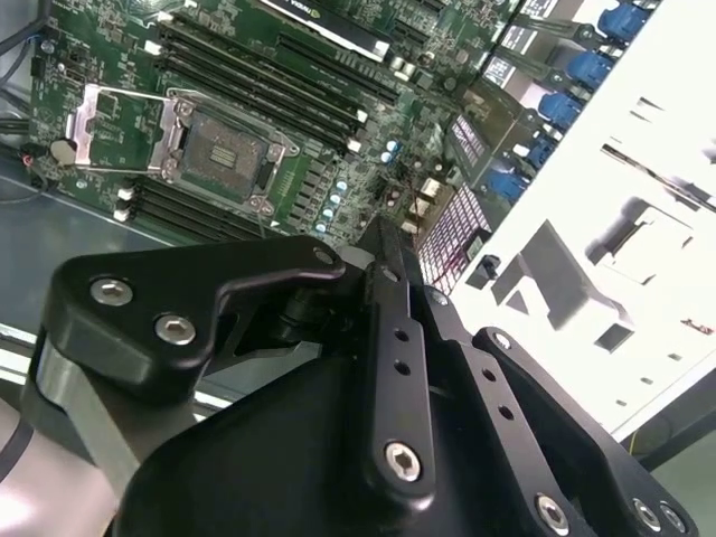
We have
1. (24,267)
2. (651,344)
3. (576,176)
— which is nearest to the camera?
(576,176)

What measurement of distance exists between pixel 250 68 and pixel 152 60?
6.8 cm

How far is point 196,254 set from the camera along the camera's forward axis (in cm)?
9.0

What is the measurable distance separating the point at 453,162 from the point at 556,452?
26.1 centimetres

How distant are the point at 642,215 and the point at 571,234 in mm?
55

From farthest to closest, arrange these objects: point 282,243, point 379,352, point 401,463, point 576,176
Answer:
point 576,176 → point 282,243 → point 379,352 → point 401,463

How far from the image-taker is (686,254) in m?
0.391

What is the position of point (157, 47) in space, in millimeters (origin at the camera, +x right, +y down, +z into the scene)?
(-131, -144, 288)

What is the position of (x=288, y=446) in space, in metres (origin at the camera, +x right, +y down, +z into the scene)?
(-0.010, 0.027, 0.066)

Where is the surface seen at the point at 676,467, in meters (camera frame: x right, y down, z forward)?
(1.282, 0.805, 1.754)

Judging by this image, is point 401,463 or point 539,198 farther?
point 539,198

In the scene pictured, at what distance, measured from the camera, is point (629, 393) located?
0.491m

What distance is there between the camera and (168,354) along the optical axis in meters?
0.066

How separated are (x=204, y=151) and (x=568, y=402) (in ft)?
1.031

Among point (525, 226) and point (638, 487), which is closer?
point (638, 487)

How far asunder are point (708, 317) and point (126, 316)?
0.530 metres

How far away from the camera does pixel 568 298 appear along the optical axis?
266mm

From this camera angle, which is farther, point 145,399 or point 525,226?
point 525,226

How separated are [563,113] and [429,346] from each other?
148mm

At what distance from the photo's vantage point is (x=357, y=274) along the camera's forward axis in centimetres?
12.2

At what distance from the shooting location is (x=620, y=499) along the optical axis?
0.251 ft

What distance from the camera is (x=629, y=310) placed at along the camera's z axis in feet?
1.393

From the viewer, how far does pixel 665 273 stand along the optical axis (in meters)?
0.400
